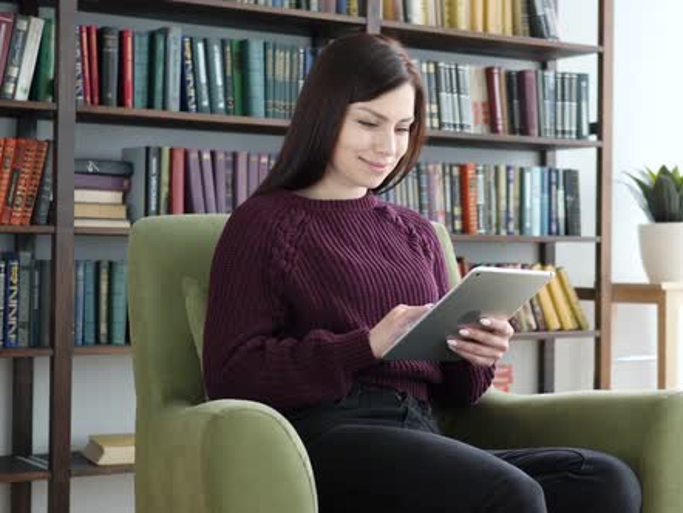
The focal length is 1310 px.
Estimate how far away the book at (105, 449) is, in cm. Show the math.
Edges: (82, 451), (134, 449)
True size ~ 12.9 cm
Apparent size = sqrt((134 - 82)**2 + (451 - 449)**2) = 52 px
Distance = focal length * true size / apparent size = 1310 * 12.9 / 52 = 325.0 cm
